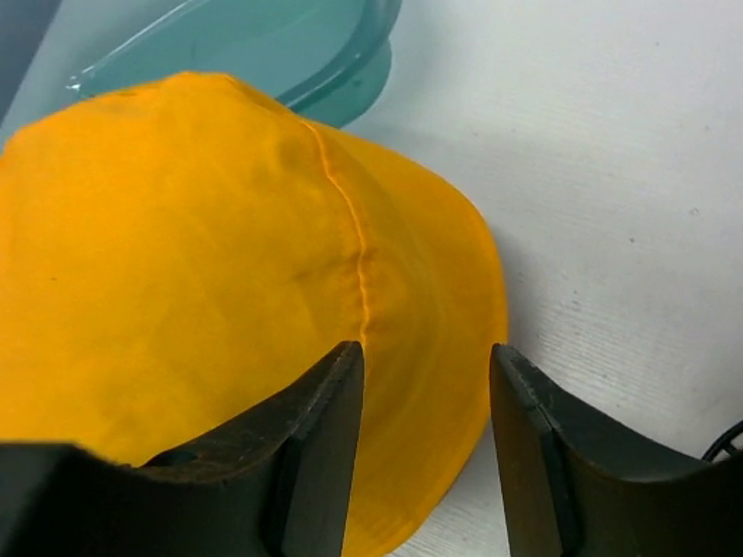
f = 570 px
Prompt: Sideways move to line up with the yellow-orange bucket hat, please.
A) 6 cm left B) 6 cm right
Response: A) 6 cm left

Prompt: Along the approach vector, what's the offset from the TCP to the yellow-orange bucket hat?
A) 4 cm B) 3 cm
Response: B) 3 cm

